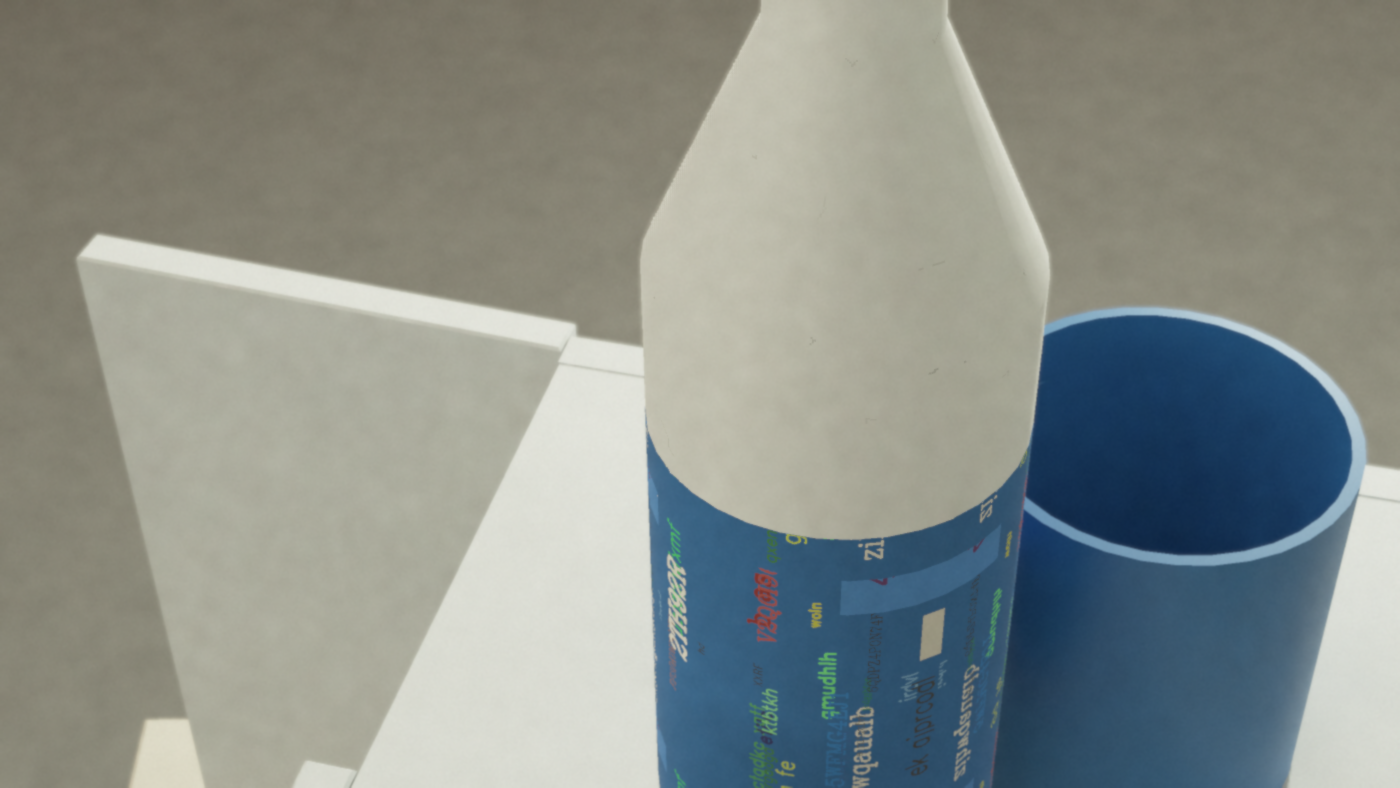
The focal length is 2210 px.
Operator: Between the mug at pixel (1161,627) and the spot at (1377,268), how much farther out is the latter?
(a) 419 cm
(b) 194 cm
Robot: (b)
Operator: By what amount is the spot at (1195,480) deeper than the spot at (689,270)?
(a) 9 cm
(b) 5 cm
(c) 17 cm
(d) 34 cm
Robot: (c)
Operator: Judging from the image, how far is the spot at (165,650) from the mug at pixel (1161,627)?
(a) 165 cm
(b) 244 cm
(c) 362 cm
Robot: (a)
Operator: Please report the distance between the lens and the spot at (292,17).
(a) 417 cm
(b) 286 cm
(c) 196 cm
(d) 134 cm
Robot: (b)
